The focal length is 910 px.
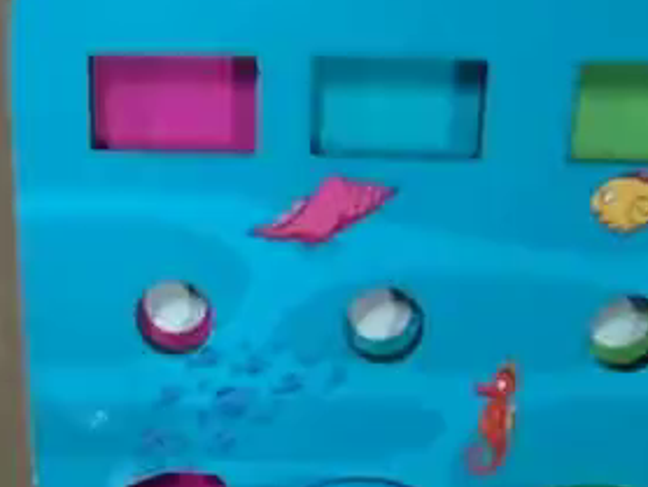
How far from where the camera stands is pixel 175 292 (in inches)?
5.57

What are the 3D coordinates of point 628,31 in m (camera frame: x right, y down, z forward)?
(0.042, -0.029, 0.134)

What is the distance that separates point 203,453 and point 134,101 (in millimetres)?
56

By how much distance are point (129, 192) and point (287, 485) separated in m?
0.054

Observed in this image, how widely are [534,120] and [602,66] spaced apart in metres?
0.012

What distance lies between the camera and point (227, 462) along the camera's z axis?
144 millimetres

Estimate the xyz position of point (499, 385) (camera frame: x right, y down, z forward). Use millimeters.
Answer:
(27, 22, 143)

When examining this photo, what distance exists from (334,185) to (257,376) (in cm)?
3.2

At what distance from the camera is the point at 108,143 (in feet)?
0.448

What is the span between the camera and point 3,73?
0.138 meters

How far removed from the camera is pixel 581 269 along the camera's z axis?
0.140 meters

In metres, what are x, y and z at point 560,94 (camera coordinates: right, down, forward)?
(0.033, -0.021, 0.136)

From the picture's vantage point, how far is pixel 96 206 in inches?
5.37

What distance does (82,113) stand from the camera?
13.4 cm

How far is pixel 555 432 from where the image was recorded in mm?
144

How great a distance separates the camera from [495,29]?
0.134 metres
